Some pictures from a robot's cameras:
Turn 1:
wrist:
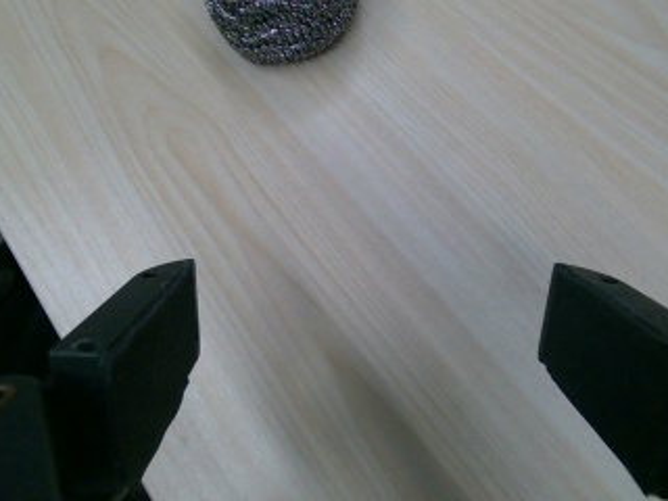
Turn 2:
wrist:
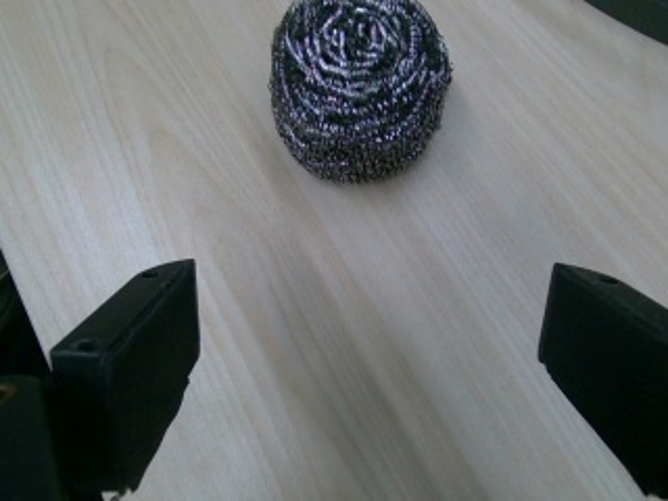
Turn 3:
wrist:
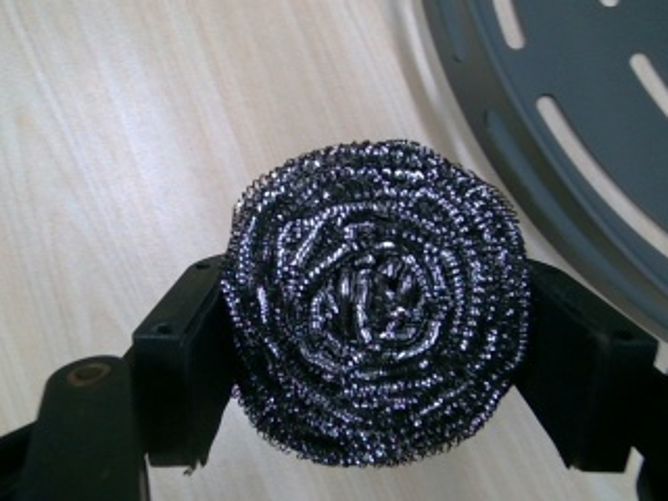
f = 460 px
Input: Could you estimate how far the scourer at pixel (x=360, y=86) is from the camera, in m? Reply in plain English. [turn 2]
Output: The distance from the camera to the scourer at pixel (x=360, y=86) is 0.132 m.
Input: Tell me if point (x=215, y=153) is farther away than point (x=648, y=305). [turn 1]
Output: yes
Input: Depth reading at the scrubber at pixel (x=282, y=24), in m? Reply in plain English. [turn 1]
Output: In camera coordinates, the scrubber at pixel (x=282, y=24) has a depth of 0.156 m.
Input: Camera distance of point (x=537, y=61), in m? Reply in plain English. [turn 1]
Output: The camera's distance to point (x=537, y=61) comes out to 0.170 m.
